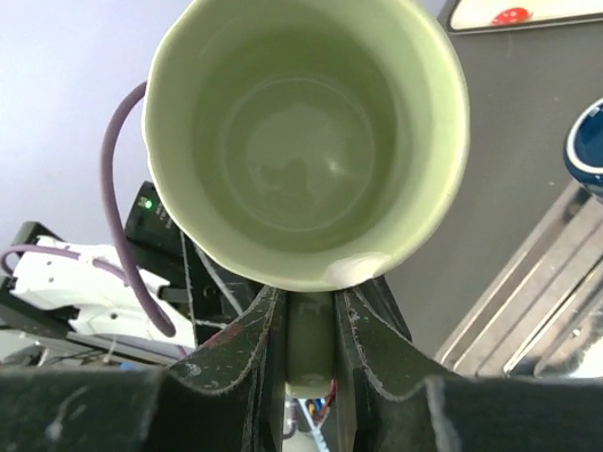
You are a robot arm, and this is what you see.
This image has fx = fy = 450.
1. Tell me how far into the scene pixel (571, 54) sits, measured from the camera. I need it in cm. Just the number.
47.9
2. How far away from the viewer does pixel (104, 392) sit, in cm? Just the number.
3.4
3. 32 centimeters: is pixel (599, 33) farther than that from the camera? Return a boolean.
True
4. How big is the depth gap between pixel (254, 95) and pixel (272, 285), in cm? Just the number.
2.7
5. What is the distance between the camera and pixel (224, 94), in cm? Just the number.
14.6
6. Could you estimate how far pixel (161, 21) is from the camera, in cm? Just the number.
69.3
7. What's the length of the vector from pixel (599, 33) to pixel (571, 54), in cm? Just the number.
3.1
